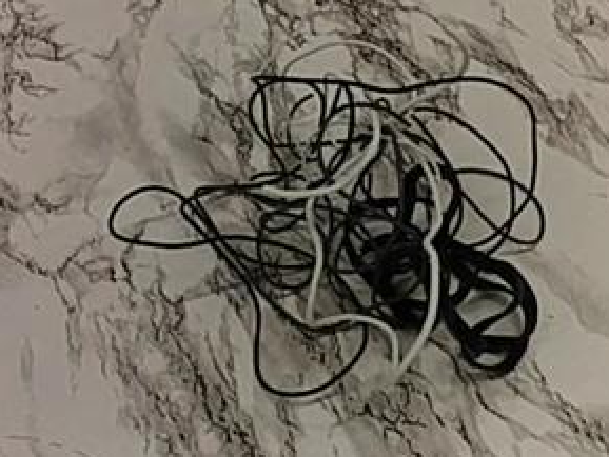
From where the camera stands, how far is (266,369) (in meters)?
0.293

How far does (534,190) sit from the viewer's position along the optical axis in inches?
13.71

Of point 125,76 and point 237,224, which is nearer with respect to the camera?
point 237,224

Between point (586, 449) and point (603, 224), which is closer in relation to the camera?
point (586, 449)

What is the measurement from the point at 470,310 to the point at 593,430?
0.075m

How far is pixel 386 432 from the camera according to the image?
28.0cm

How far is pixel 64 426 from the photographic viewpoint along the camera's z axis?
10.85 inches

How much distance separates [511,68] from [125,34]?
22.1 centimetres

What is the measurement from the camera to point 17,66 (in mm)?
383

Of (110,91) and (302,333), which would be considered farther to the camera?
(110,91)

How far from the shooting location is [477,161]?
0.358m

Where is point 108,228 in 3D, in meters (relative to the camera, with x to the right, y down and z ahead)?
(-0.090, 0.000, 0.326)

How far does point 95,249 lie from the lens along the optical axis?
1.054 ft

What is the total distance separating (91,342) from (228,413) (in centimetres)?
6.6

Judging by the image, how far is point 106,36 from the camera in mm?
396

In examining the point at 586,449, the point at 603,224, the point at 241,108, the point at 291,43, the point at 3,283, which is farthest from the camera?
the point at 291,43

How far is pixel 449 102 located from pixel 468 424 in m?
0.176

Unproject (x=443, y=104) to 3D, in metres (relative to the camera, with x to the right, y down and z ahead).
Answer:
(0.073, -0.066, 0.377)

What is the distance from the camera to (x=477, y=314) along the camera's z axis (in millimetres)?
309

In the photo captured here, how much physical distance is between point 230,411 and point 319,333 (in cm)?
5.0

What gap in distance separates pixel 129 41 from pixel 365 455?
259mm

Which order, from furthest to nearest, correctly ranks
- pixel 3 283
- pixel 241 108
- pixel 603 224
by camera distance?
1. pixel 241 108
2. pixel 603 224
3. pixel 3 283

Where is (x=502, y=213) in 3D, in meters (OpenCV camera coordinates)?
(0.095, -0.007, 0.341)
